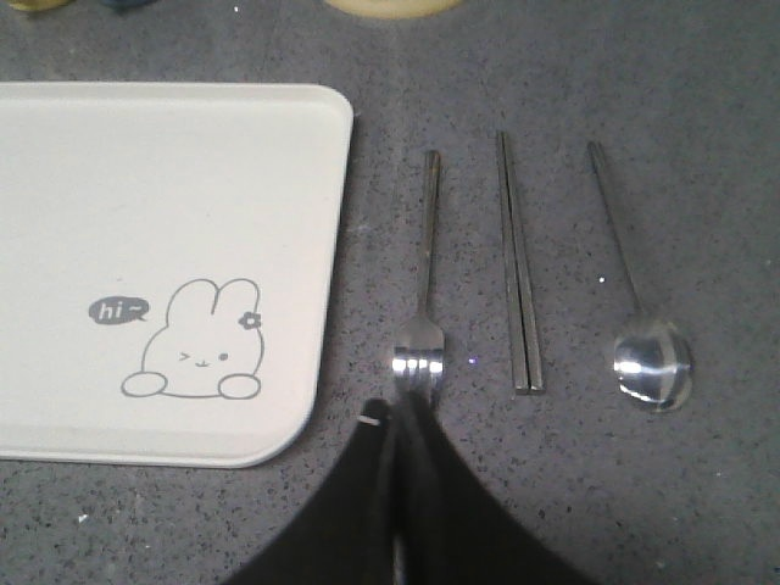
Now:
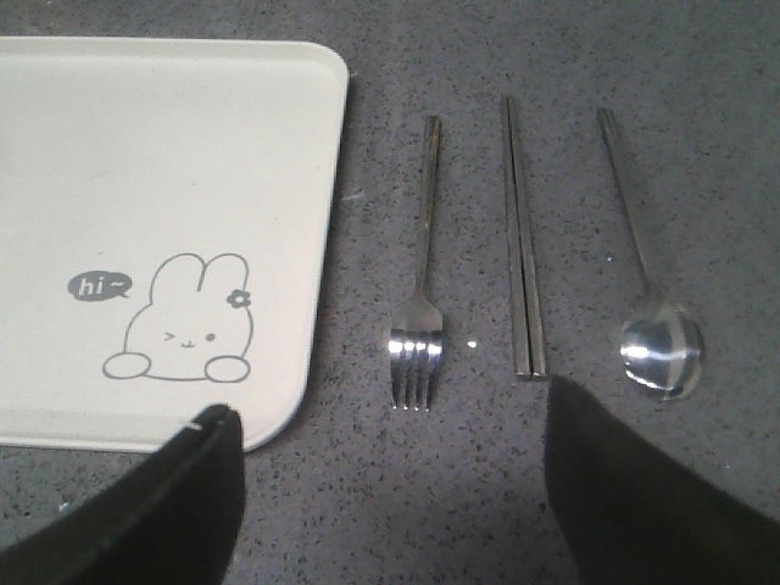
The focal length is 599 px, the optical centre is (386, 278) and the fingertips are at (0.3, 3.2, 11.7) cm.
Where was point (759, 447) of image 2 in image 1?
[749, 455]
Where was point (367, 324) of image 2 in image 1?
[372, 343]
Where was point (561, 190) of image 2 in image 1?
[554, 217]
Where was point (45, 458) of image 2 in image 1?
[66, 472]
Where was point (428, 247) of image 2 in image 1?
[429, 271]
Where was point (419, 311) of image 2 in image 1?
[422, 330]
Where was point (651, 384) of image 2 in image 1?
[644, 397]
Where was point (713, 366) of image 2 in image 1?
[702, 379]
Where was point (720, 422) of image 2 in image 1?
[711, 432]
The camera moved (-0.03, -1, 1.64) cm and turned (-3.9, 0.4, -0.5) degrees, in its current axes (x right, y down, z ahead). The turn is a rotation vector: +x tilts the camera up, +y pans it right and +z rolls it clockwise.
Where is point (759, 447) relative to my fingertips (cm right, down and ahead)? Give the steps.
In image 1: (749, 455)
Lens distortion: small
With the camera's turn undone = (749, 455) rotated by (3.9, -0.4, 0.5) degrees = (736, 414)
Shift in y = 414 - 447 = -33 px
Pixels from centre = 414 - 278 = 136 px
Depth = (focal length * move down - pixels from centre * move ahead) / shift = (599 * (-1) - 136 * 1.64) / (-33) = (-599 - 223.04) / (-33) = -822.04 / (-33) = 24.9 cm
Right of the camera = (x - centre x) * depth / focal length = (759 - 386) * 24.9 / 599 = 15.5 cm
Down from the camera = (y - centre y) * depth / focal length = (447 - 278) * 24.9 / 599 = 7.0 cm
From the fingertips = (right, down, depth) - fingertips = (15.5, 7.0, 24.9) - (0.3, 3.2, 11.7) = (15.2, 3.8, 13.2) cm
Is that point where the fingertips would close? no
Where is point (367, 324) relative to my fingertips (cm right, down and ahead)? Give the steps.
In image 1: (372, 343)
Lens distortion: small
With the camera's turn undone = (372, 343) rotated by (3.9, -0.4, 0.5) degrees = (368, 302)
Shift in y = 302 - 324 = -22 px
Pixels from centre = 302 - 278 = 24 px
Depth = (focal length * move down - pixels from centre * move ahead) / shift = (599 * (-1) - 24 * 1.64) / (-22) = (-599 - 39.36) / (-22) = -638.36 / (-22) = 29.0 cm
Right of the camera = (x - centre x) * depth / focal length = (367 - 386) * 29.0 / 599 = -0.9 cm
Down from the camera = (y - centre y) * depth / focal length = (324 - 278) * 29.0 / 599 = 2.2 cm
From the fingertips = (right, down, depth) - fingertips = (-0.9, 2.2, 29.0) - (0.3, 3.2, 11.7) = (-1.2, -1.0, 17.3) cm
Is that point where the fingertips would close? no
